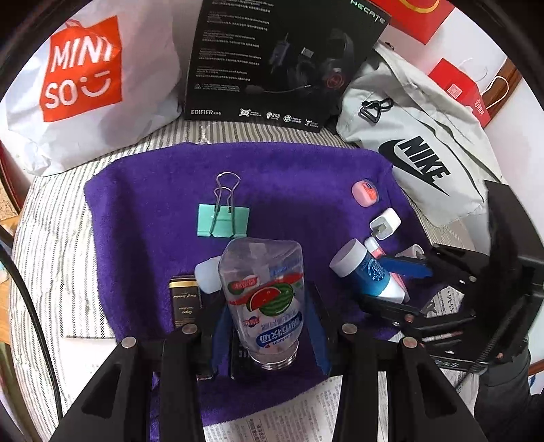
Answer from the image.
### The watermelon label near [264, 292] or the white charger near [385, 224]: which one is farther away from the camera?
the white charger

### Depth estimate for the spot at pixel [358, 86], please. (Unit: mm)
approximately 232 mm

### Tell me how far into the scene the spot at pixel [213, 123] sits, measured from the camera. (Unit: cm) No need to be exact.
approximately 24 cm

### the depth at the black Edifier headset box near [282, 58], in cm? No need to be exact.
approximately 17 cm

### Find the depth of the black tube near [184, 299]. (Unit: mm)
approximately 132 mm

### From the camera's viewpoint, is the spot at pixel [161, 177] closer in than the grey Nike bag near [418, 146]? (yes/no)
yes

